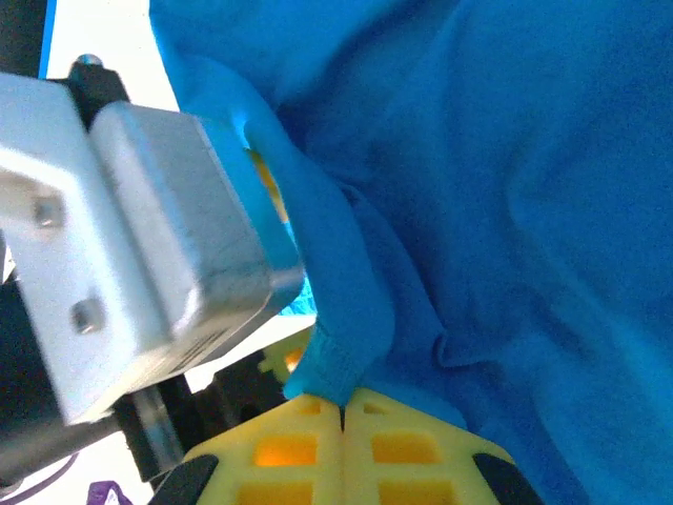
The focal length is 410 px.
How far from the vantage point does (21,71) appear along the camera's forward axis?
53.6cm

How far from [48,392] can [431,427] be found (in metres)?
0.104

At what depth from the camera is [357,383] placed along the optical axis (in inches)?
3.46

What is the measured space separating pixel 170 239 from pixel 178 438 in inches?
3.39

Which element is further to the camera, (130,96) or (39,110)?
(130,96)

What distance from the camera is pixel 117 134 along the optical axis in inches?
2.51

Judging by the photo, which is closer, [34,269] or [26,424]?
[34,269]

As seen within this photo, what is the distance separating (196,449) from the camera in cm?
6.4

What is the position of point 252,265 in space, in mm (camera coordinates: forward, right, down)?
(72, -15, 2)

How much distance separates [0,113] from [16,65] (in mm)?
627

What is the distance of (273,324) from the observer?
0.259 m

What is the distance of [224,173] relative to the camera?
0.076m

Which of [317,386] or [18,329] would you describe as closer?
[317,386]

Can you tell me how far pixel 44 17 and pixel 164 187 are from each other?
0.646 m

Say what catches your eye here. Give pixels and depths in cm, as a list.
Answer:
- t-shirt [346, 346]: 8.5 cm

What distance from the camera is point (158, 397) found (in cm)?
12.2

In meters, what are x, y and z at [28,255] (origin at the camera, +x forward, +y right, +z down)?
(0.076, -0.057, 0.000)

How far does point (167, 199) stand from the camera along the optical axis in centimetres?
6.2
